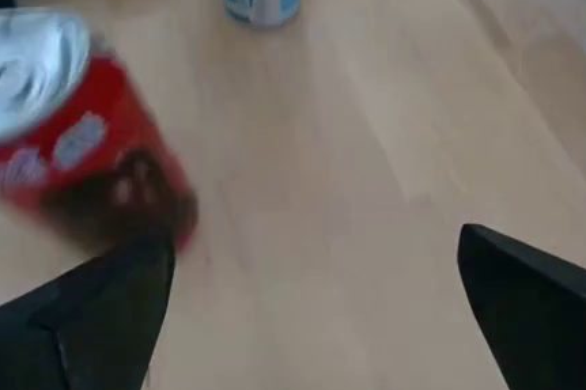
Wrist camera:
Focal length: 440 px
### Sideways, where's the can at (36, 116) compared to the fingertips?
left 8.0cm

### Report the distance the can at (36, 116) lies ahead of the fingertips along the gripper's heading.
2.9cm

### quick one: wrist camera frame, up or down for the fingers to point at the can at (36, 116)
up

